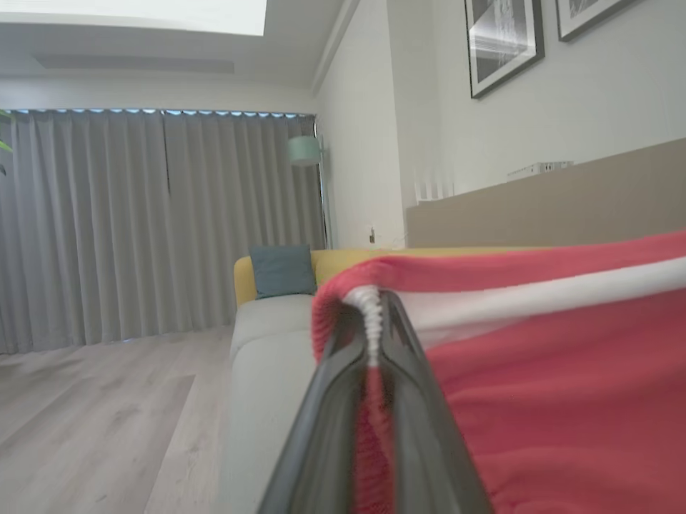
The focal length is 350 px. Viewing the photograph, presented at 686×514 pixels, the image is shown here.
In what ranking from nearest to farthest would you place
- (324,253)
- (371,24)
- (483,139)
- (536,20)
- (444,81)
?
1. (536,20)
2. (483,139)
3. (444,81)
4. (371,24)
5. (324,253)

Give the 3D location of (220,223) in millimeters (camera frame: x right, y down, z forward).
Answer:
(-1185, -327, 3509)

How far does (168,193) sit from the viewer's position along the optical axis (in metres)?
3.392

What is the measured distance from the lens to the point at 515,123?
1.411 meters

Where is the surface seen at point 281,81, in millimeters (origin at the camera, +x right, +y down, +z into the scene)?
(-602, -1731, 3543)

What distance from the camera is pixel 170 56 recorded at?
304.7 cm

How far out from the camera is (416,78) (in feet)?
6.265

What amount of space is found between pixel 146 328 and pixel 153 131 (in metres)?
1.828

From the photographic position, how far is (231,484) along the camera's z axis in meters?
0.585

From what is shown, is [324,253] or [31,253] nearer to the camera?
[324,253]

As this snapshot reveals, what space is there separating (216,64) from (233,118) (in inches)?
19.64

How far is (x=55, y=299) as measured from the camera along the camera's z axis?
3128 millimetres

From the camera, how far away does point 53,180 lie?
3.148m

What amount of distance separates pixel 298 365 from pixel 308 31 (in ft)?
8.807

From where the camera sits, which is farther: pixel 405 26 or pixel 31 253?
pixel 31 253

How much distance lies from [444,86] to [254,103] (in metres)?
2.283

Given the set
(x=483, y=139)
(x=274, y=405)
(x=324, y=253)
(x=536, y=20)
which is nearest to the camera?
(x=274, y=405)

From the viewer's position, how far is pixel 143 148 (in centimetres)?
334.9

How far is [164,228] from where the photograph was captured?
337.7 centimetres

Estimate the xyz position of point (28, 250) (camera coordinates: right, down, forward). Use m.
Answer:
(-2.684, -0.057, 3.085)

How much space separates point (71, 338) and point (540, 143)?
12.572 feet

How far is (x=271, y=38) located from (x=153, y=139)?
1.449 metres

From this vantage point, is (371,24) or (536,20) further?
(371,24)
